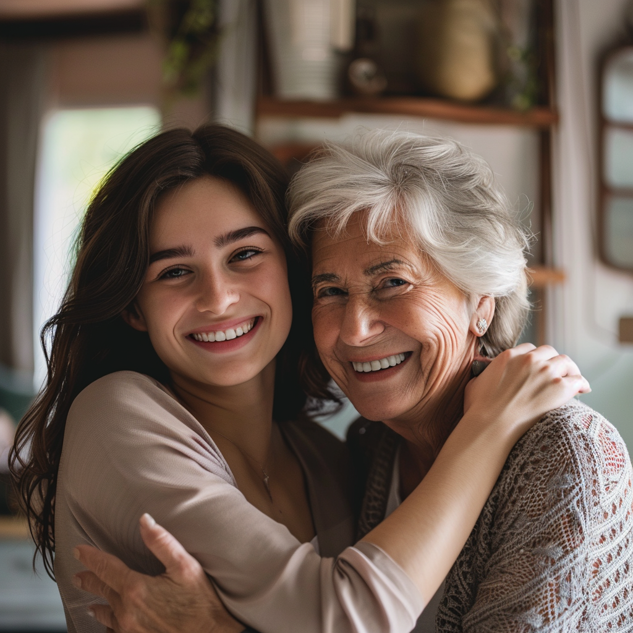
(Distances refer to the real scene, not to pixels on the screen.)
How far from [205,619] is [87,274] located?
738mm

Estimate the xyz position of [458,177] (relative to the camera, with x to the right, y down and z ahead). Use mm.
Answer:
(301, -295, 1415)

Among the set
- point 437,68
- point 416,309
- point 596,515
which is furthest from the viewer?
point 437,68

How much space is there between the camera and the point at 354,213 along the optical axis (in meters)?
1.39

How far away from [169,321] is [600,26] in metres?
2.91

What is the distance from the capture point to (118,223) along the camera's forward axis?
1367mm

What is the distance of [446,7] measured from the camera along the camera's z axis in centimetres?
296

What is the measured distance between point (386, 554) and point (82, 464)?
1.80 ft

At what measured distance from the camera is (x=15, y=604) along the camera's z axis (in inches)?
141

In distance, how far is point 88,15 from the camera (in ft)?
12.1

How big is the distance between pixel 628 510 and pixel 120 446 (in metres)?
0.90

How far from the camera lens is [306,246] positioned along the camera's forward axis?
1502mm

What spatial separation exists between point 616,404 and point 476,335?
2.18m

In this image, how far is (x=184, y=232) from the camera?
4.46 feet

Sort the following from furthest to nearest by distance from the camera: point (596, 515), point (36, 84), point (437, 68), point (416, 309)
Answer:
point (36, 84), point (437, 68), point (416, 309), point (596, 515)

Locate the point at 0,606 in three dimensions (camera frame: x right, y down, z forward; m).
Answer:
(-1.70, 1.55, 3.58)

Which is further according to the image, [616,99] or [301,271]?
[616,99]

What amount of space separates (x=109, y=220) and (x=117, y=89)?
2741 mm

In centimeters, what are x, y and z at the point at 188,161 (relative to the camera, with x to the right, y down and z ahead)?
(-27, -33, 141)

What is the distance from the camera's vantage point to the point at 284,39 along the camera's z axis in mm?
2980

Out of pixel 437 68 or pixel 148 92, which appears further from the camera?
pixel 148 92

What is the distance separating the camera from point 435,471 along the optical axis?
1.16 m

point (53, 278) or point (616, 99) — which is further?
point (53, 278)
